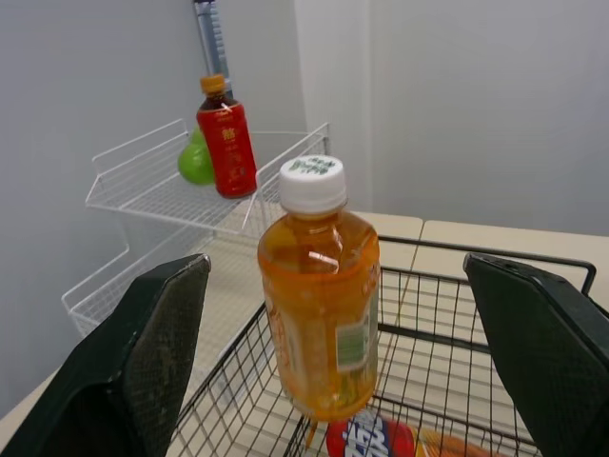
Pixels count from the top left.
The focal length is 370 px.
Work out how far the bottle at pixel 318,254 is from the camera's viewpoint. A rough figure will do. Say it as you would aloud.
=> seventeen centimetres
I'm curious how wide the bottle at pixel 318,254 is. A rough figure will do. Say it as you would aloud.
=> six centimetres
